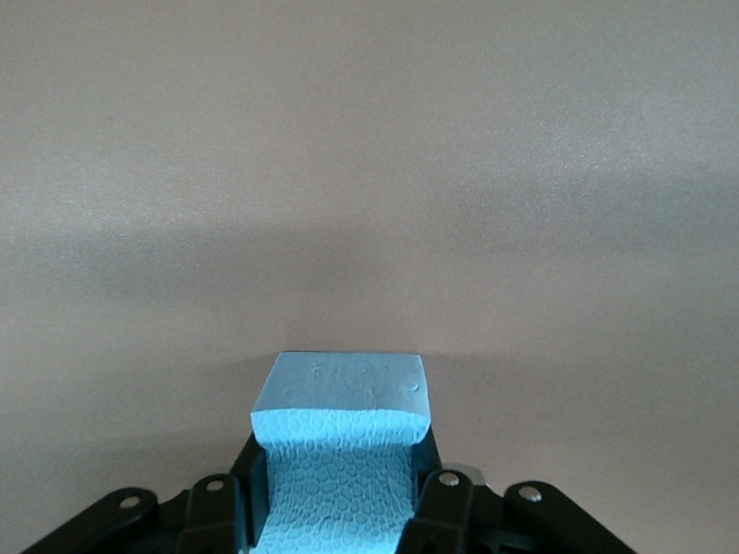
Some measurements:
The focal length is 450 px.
[request] Distance of the light blue block at (342, 456) from camera < 28 cm?
[reply] Yes.
[request] how far is it point (118, 77) to the light blue block at (342, 456)
Give it in centimetres.
[reply] 16.9 cm.
[request] What is the distance between point (510, 45) and point (573, 372), measured point to point, in centimetres?
[reply] 13.6 cm.
[request] What's the distance from my viewpoint to point (408, 201), in centimetres?
[reply] 18.2 cm.
